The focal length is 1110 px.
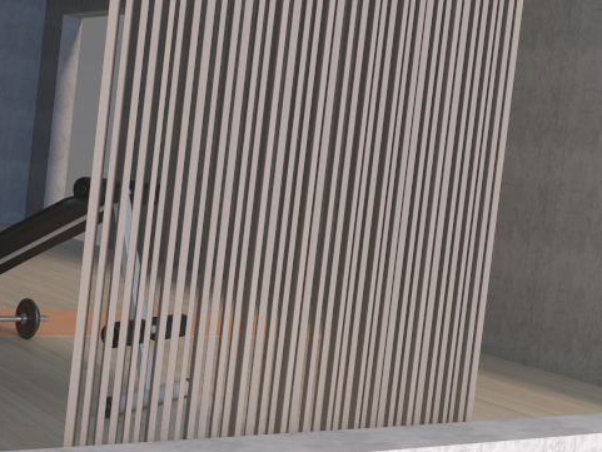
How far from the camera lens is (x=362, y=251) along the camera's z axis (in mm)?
2606

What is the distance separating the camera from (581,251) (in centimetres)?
533

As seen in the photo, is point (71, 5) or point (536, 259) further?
point (71, 5)

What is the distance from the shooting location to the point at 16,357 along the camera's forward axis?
4.44 m

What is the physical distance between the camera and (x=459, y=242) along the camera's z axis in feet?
9.22

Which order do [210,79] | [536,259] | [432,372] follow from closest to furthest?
[432,372], [536,259], [210,79]

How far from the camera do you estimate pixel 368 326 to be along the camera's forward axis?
263 centimetres

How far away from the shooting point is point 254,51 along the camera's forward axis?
7.83 ft

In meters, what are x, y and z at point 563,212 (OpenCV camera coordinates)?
(1.31, -0.07, 5.44)

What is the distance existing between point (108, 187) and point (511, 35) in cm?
116

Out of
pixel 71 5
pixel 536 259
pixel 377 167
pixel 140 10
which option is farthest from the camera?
pixel 71 5

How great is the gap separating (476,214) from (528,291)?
9.58 ft

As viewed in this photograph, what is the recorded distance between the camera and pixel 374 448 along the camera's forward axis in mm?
2438

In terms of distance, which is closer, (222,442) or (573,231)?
(222,442)

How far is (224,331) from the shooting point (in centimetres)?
242

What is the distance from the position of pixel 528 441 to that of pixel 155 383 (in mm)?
949

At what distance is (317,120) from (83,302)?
0.66 metres

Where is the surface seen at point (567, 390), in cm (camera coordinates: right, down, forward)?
(122, 75, 498)

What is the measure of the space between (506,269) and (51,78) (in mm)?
6480

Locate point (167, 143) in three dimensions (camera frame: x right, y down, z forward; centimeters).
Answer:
(-27, -17, 229)

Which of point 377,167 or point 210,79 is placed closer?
point 377,167

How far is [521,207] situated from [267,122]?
3.46 metres

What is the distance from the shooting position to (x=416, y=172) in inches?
106
